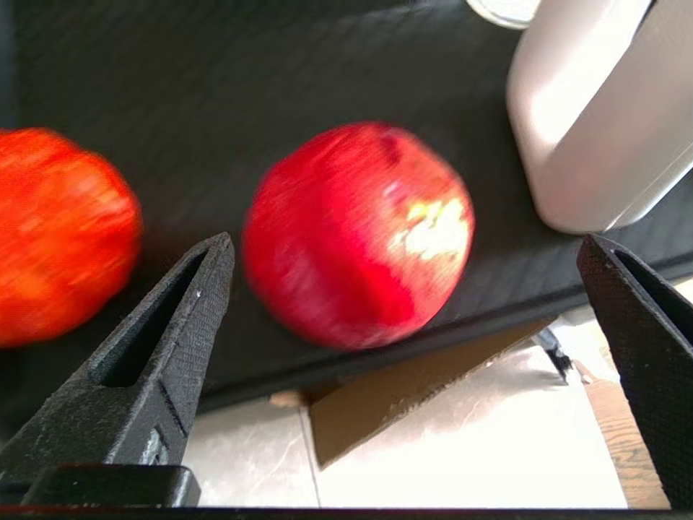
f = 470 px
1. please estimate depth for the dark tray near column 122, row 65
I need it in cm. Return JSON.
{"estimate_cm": 26.5}
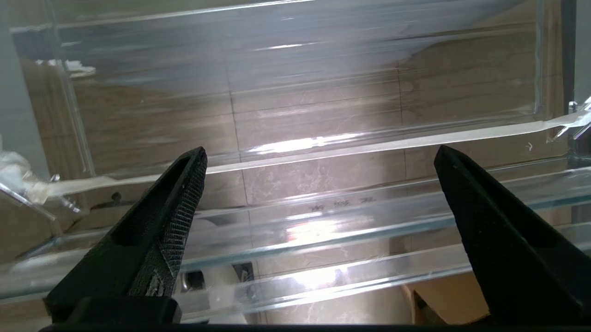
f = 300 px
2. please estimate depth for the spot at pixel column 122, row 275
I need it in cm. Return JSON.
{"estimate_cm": 6.4}
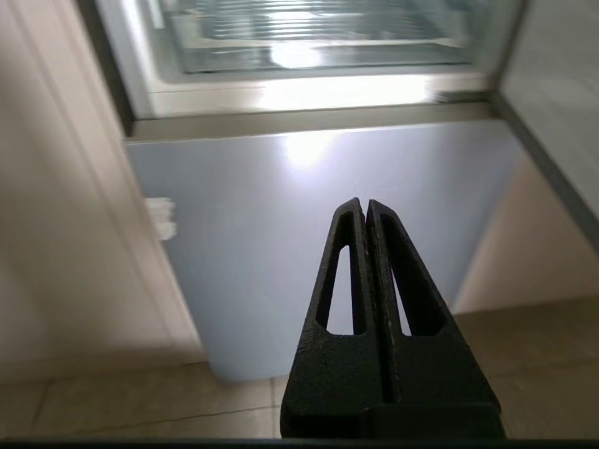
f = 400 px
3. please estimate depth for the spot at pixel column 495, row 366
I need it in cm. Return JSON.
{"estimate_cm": 111.7}
